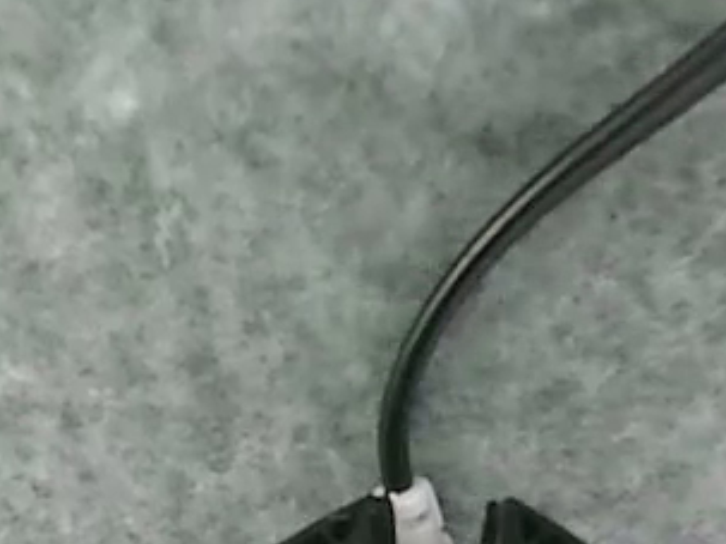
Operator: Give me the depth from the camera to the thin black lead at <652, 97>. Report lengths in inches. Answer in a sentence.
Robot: It's about 4.3 in away.
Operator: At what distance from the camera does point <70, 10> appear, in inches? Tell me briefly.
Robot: Depth: 4.5 in.
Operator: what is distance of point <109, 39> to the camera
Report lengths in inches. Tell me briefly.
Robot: 4.5 in, roughly.
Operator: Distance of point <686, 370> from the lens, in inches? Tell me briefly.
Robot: 4.7 in, roughly.
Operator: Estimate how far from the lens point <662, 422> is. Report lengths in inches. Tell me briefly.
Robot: About 4.8 in from the camera.
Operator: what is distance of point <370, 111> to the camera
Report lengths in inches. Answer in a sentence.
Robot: That's 4.5 in.
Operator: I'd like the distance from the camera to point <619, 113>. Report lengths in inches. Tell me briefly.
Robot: Roughly 4.4 in.
